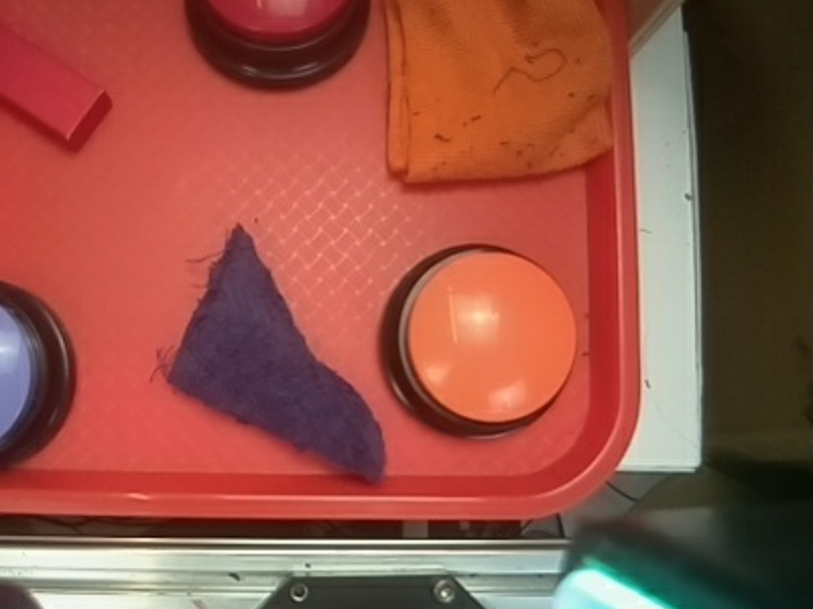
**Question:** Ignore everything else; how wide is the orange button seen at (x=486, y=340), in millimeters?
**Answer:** Probably around 74 millimeters.

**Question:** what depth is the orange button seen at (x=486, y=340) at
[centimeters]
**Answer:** Looks like 26.9 centimeters.

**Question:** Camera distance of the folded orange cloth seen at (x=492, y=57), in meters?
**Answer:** It's 0.288 meters away.

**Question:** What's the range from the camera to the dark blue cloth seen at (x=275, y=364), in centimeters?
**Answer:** Depth: 28.3 centimeters.

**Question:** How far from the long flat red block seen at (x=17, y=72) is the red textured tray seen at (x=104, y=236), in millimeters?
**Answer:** Around 83 millimeters, point to point.

